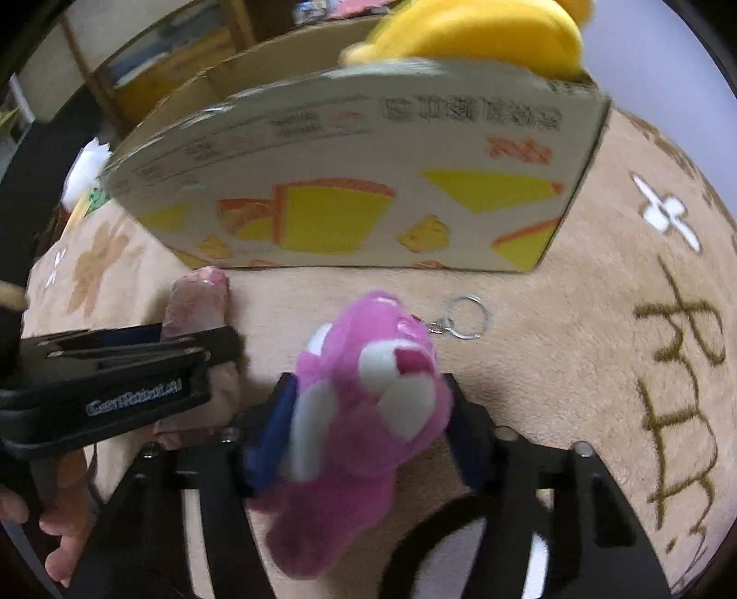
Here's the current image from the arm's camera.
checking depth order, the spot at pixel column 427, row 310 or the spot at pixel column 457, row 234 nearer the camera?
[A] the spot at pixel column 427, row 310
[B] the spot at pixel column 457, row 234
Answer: [B] the spot at pixel column 457, row 234
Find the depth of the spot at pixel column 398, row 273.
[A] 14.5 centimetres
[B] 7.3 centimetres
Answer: [A] 14.5 centimetres
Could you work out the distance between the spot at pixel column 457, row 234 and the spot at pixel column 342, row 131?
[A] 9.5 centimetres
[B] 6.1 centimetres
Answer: [B] 6.1 centimetres
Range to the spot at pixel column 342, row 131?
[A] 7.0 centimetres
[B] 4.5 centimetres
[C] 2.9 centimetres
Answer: [A] 7.0 centimetres
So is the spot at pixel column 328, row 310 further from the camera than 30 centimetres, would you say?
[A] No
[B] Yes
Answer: [A] No
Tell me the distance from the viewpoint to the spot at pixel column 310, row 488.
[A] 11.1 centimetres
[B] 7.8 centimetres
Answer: [B] 7.8 centimetres
